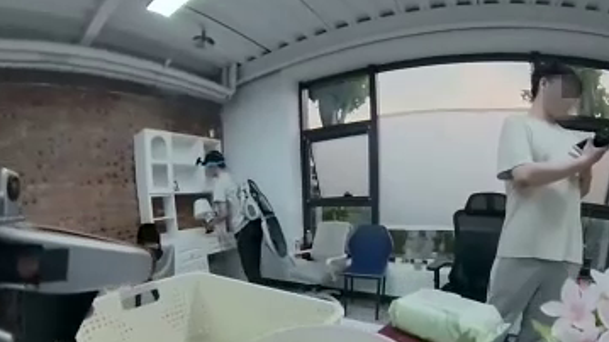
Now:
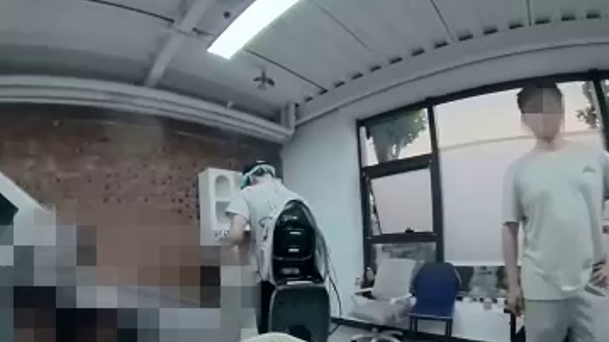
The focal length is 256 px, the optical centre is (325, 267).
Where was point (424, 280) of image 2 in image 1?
[359, 241]
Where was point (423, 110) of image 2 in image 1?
[366, 77]
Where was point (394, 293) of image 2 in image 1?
[330, 254]
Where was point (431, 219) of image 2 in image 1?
[368, 184]
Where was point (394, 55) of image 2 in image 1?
[340, 20]
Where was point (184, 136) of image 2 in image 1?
[120, 96]
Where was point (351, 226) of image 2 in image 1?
[291, 188]
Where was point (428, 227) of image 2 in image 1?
[365, 192]
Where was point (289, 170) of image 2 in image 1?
[228, 131]
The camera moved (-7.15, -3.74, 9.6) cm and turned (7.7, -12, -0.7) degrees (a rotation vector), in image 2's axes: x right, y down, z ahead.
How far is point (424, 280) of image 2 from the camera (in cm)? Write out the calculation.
Same point in image 1: (359, 241)
Lens distortion: small
Without the rotation = (359, 241) rotated by (-7.7, 12, 0.7) degrees = (416, 276)
Shift in x = 416 − 424 = -8 px, too small to triangulate
Depth ≈ 232.7 cm
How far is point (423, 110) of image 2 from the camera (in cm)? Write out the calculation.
Same point in image 1: (366, 77)
Lens distortion: too large to triangulate
Depth ≈ 245.3 cm
